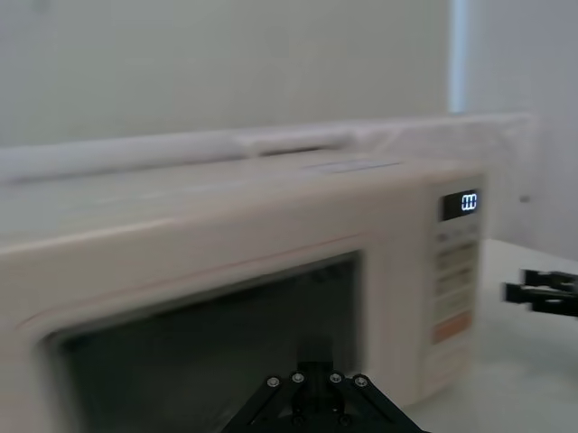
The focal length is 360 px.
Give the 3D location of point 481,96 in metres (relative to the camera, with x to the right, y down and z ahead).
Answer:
(0.482, -0.306, 0.905)

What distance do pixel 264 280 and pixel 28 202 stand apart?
204mm

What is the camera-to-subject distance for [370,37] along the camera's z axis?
2.467 ft

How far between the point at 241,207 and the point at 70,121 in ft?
1.305

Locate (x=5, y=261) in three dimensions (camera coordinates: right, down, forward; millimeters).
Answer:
(-139, 22, 172)

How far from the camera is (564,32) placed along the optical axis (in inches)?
29.07

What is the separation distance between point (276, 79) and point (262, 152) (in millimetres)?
203

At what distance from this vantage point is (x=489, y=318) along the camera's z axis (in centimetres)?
51.6

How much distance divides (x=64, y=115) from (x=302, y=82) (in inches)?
15.98

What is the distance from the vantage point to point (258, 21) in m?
0.618

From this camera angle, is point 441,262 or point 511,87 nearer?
point 441,262

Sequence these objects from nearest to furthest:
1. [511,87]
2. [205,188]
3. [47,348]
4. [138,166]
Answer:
[47,348], [205,188], [138,166], [511,87]

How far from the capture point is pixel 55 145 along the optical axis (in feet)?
1.414

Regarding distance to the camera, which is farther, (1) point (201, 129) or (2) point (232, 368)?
(1) point (201, 129)

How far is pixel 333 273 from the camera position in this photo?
0.278 meters

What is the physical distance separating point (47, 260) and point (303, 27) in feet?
2.070

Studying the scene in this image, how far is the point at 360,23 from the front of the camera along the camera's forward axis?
0.731 metres

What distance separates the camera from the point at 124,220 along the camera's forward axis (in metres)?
0.207

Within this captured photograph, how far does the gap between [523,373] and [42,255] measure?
0.483m

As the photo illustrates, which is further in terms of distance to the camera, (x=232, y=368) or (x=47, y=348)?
(x=232, y=368)

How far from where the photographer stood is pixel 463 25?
35.55 inches

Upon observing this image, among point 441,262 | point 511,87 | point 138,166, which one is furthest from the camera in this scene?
point 511,87

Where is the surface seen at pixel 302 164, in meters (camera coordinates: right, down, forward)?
(0.012, -0.059, 0.408)
